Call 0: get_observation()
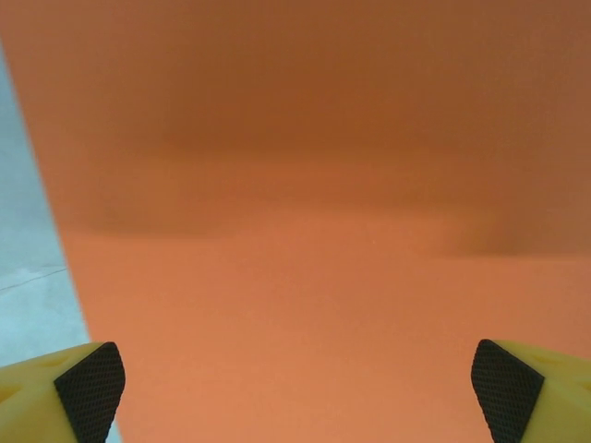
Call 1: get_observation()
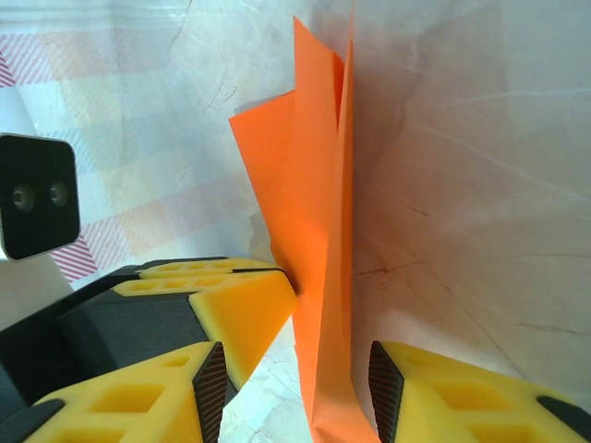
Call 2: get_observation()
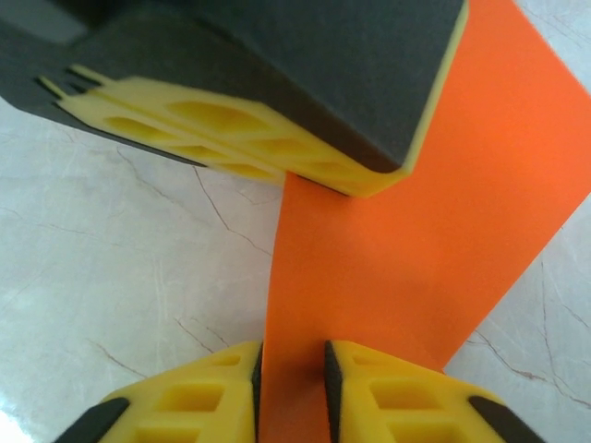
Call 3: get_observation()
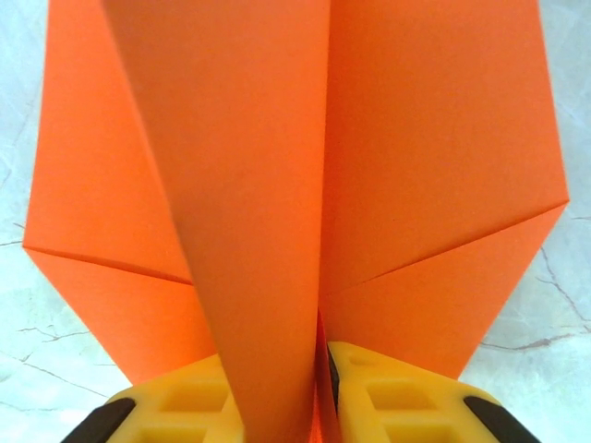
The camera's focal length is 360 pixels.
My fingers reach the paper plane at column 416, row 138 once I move 0.02 m right, 0.06 m up and 0.01 m forward.
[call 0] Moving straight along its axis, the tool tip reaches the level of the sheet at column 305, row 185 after 0.04 m.
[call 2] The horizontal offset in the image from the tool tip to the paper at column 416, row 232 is 0.04 m right.
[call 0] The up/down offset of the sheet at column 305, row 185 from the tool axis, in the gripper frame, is 0.03 m up.
